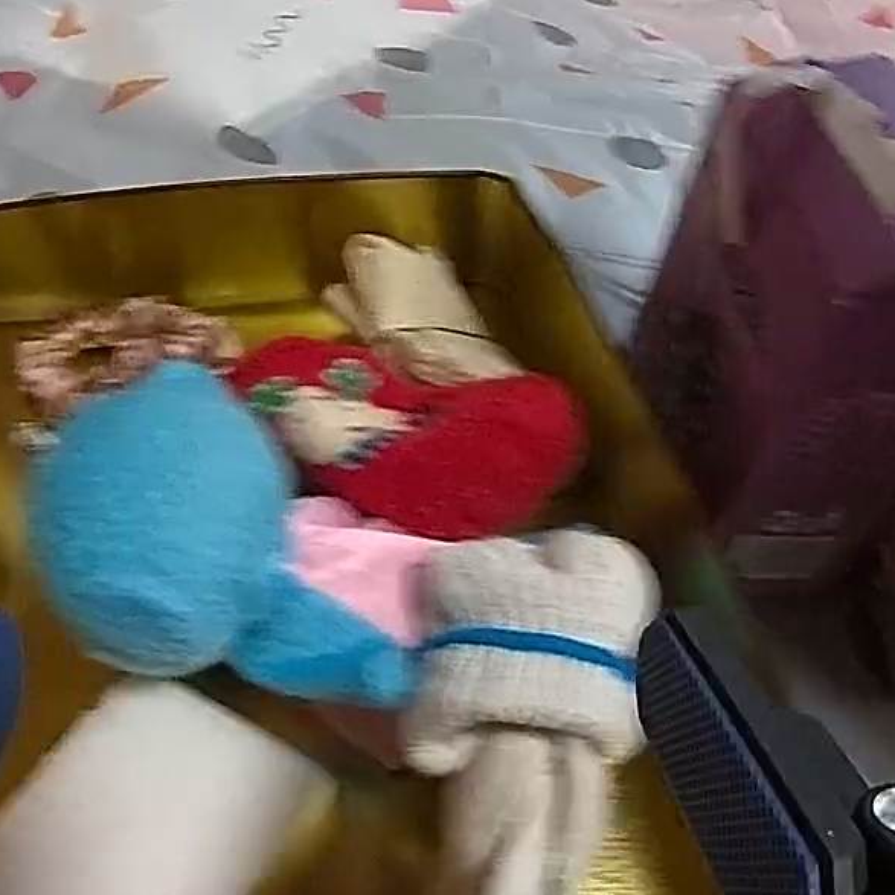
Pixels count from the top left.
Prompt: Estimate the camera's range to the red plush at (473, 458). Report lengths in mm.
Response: 236

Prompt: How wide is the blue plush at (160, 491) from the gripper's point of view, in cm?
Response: 5

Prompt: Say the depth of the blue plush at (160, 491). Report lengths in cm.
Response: 20

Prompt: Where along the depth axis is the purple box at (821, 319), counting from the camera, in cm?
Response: 19

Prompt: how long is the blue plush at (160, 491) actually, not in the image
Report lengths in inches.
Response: 3

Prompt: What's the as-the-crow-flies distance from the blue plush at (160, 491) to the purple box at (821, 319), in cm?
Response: 15

